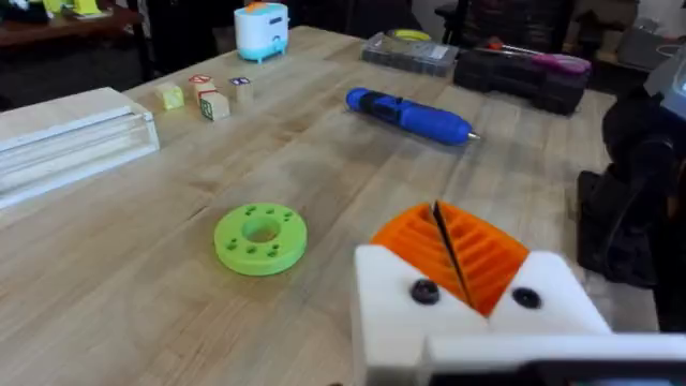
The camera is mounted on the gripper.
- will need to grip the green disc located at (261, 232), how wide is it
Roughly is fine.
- I'd put it at 3 in.
